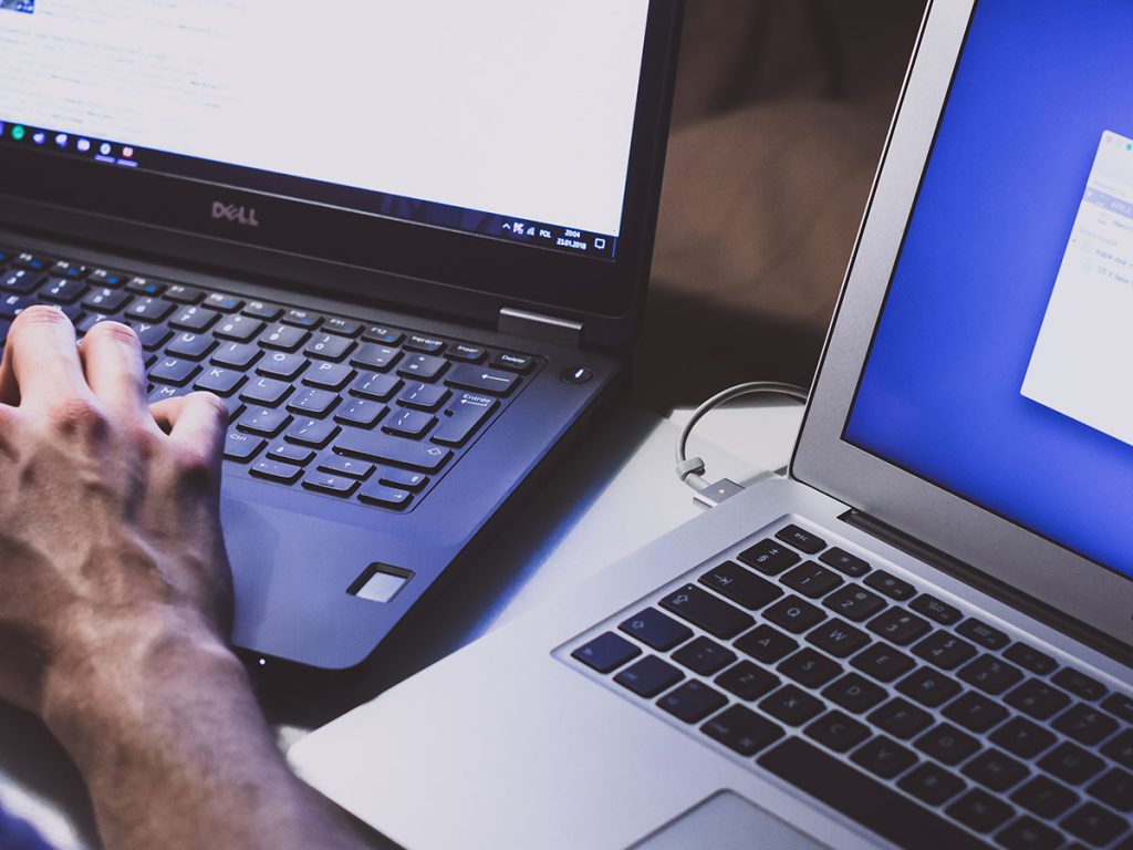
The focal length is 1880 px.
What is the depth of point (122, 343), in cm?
67.8
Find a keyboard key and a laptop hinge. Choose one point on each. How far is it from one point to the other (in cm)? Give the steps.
Keyboard key: at (392, 451), depth ≈ 66.4 cm
Laptop hinge: at (540, 328), depth ≈ 73.1 cm
Gap in the image plane ≈ 6.9 cm
Depth gap = 73.1 − 66.4 = 6.7 cm
Total distance = √(gap in the image plane² + depth gap²) = √(6.9² + 6.7²) = 9.6 cm
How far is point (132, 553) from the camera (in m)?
0.598
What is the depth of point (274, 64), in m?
0.727
